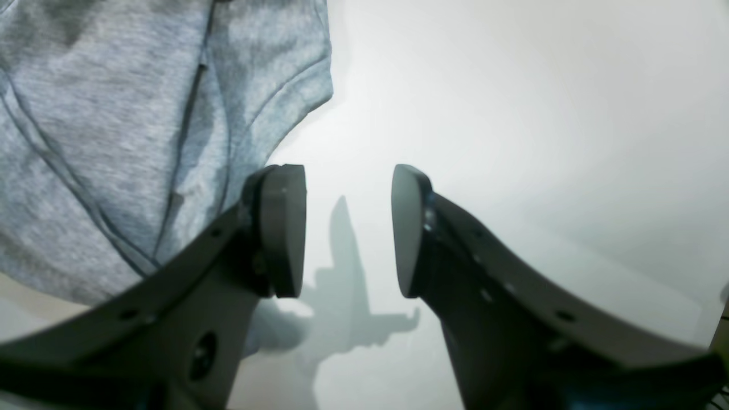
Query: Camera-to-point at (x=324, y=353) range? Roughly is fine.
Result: 211mm
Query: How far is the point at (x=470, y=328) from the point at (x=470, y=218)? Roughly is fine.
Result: 28mm
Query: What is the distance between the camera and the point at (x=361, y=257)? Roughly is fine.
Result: 204mm
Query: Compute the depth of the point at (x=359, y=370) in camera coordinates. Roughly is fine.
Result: 219mm
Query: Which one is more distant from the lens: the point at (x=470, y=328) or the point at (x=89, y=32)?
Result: the point at (x=89, y=32)
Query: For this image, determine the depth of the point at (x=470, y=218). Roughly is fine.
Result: 85mm
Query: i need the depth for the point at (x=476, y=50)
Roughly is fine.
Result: 196mm
